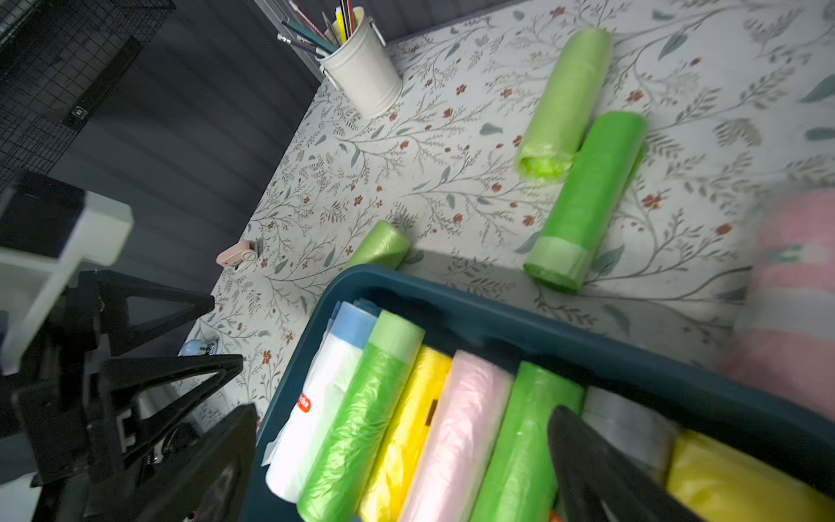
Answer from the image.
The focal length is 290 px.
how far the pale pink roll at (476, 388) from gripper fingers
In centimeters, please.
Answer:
about 13.2 cm
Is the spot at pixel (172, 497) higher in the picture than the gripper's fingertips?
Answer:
no
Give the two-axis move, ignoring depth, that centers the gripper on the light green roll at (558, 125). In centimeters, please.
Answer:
right by 13.7 cm; up by 6.8 cm
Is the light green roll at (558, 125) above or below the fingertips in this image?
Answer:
above
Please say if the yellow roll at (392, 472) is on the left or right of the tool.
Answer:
left
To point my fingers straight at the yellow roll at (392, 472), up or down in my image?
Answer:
down
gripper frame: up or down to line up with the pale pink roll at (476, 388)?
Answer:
down
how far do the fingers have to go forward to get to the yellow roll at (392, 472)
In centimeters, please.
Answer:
about 6.8 cm
